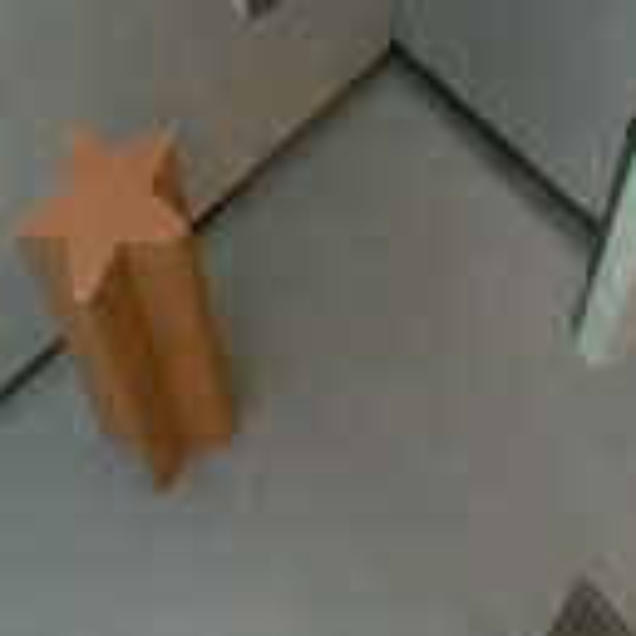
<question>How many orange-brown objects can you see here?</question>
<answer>Just one</answer>
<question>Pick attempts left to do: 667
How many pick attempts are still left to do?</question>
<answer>667 pick attempts</answer>
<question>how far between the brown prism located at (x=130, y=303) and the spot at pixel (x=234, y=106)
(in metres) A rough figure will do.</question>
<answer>Roughly 0.14 m.</answer>
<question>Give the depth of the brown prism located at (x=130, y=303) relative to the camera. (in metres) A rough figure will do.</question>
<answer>Roughly 0.25 m.</answer>
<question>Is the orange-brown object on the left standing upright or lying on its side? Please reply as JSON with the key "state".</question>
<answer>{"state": "upright"}</answer>
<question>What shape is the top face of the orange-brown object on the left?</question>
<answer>Its top face is a five-pointed star.</answer>
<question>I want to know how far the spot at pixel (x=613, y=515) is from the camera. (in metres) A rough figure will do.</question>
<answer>Roughly 0.29 m.</answer>
